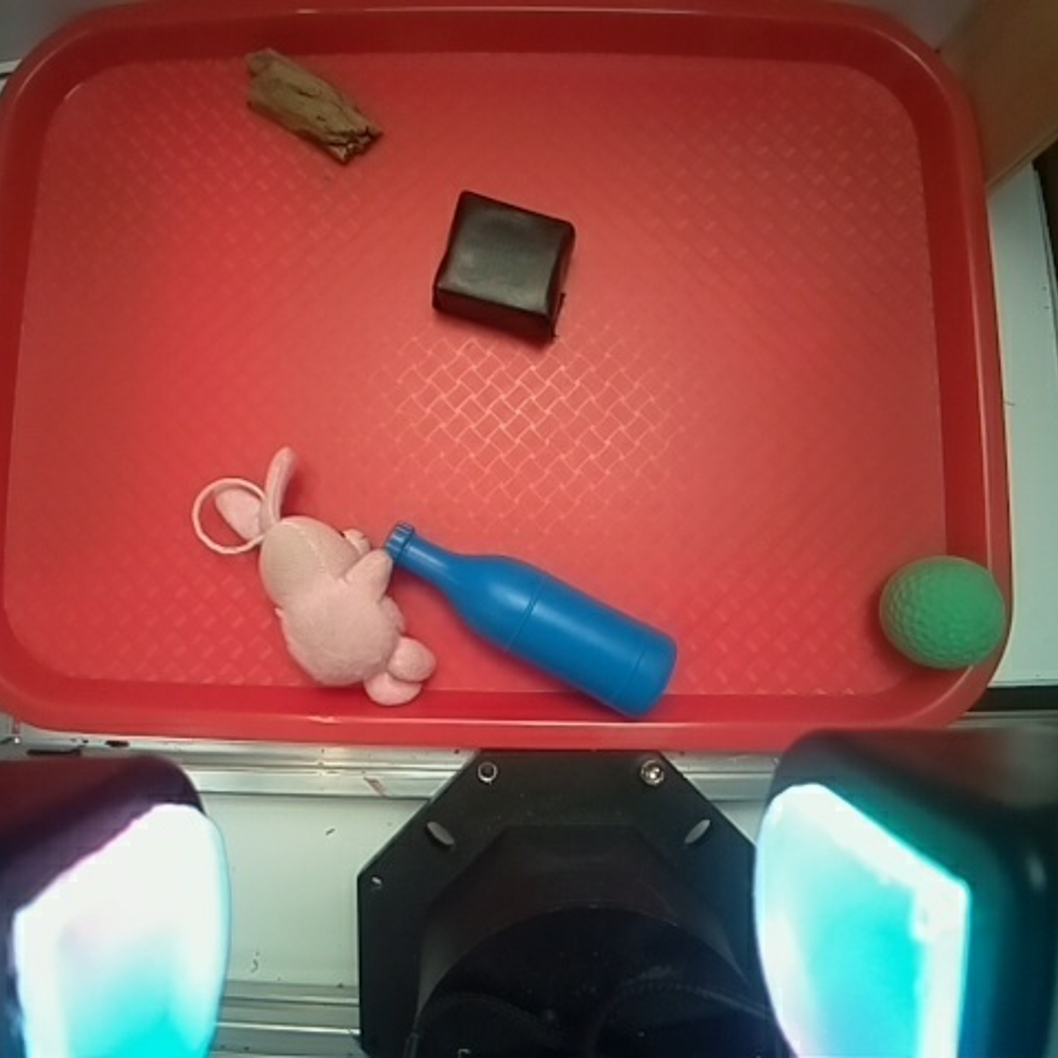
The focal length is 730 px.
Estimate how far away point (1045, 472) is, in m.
0.287
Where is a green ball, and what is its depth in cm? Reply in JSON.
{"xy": [944, 611], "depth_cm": 25.5}
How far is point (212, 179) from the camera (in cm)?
30.4
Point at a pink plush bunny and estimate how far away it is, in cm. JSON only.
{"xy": [327, 591], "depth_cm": 27.0}
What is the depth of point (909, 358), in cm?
29.0
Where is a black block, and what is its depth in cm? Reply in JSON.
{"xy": [505, 265], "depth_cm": 28.2}
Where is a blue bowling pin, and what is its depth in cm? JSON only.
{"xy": [532, 624], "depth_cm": 26.6}
